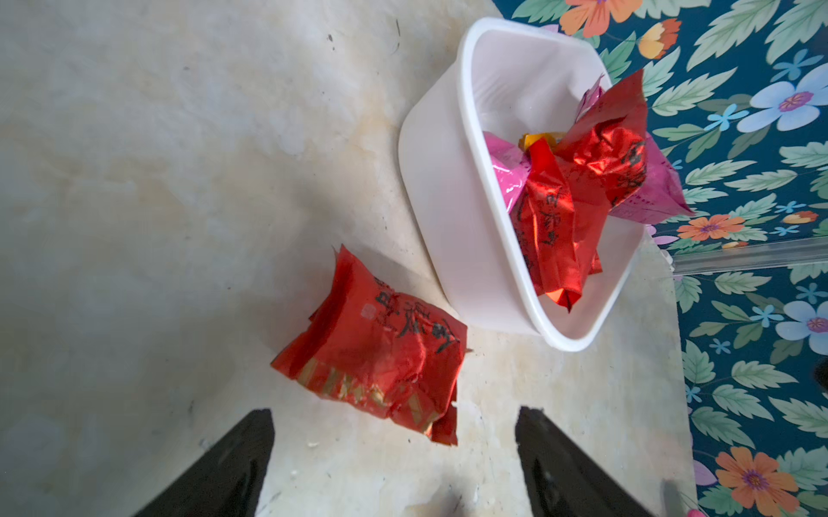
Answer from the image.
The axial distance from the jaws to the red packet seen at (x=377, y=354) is 0.9in.
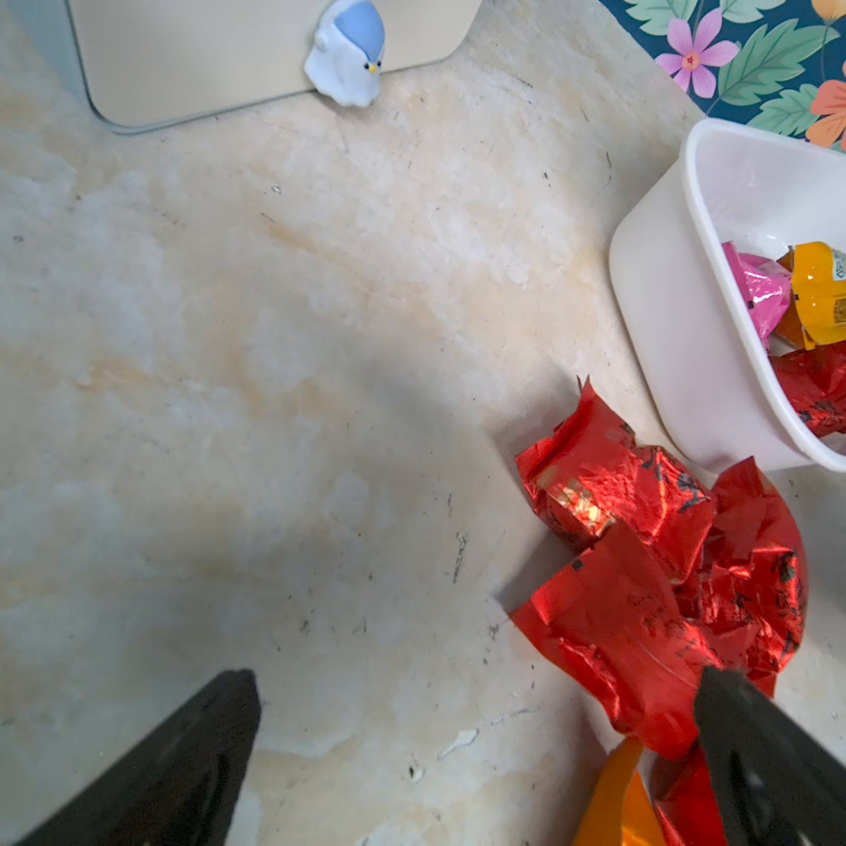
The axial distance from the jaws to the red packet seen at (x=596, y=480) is 3.3in.
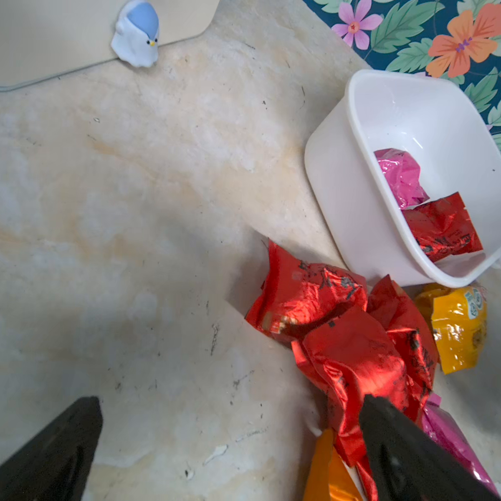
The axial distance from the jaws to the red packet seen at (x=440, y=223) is 6.5in.
